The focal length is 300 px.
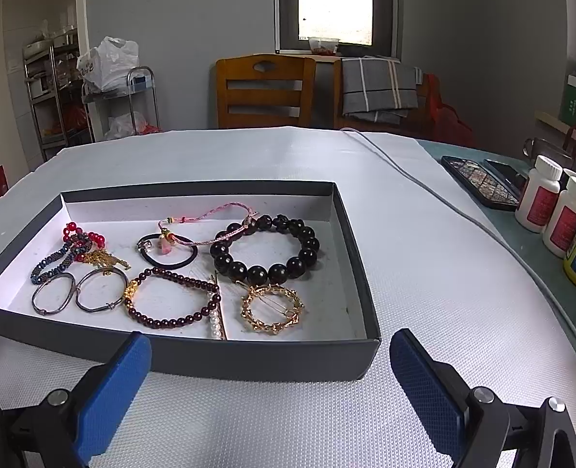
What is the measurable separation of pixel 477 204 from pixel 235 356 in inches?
13.93

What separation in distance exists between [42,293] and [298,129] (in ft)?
1.636

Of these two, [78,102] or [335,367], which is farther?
[78,102]

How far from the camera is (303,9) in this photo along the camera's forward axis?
104.9 cm

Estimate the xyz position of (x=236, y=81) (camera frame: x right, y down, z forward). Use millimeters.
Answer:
(-206, -649, 1126)

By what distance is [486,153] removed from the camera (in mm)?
545

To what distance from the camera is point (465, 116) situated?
996mm

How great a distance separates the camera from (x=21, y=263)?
0.194 m

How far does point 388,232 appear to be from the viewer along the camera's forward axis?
0.276 metres

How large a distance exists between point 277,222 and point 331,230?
5.0 cm

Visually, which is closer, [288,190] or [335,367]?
[335,367]

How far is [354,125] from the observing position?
107.8 cm

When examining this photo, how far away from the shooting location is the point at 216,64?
3.527 ft

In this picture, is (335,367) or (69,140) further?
(69,140)

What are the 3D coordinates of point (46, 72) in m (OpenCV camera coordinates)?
(-1.851, -1.326, 1.491)

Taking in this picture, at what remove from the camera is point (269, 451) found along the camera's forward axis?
0.383 ft

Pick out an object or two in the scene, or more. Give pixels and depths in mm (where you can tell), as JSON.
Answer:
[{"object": "black bead bracelet", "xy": [266, 249]}, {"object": "shallow dark grey box", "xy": [271, 363], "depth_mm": 136}, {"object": "patterned flat case", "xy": [481, 181], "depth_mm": 379}, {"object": "gold ring-shaped clasp", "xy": [271, 308]}, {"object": "dark red bead bracelet", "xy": [172, 298]}, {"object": "grey cable", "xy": [415, 180]}]

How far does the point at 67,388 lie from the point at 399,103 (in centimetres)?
119.0
